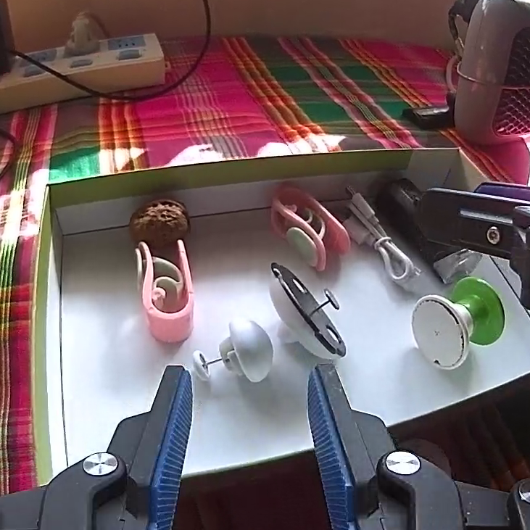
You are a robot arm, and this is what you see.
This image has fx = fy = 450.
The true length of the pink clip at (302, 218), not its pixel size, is 0.041 meters.
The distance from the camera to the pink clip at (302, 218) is 0.230 meters.
